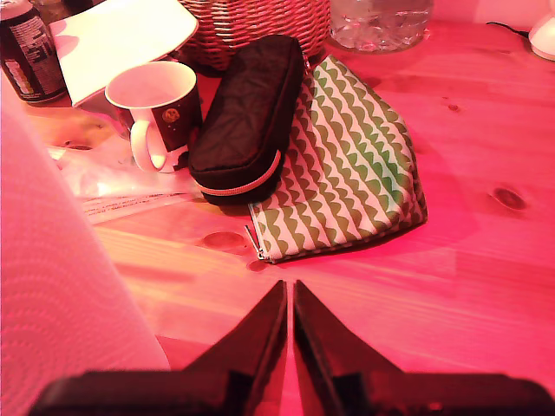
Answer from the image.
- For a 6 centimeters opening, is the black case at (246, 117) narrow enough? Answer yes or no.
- No
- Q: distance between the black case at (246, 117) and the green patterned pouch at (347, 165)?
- 10.0 centimeters
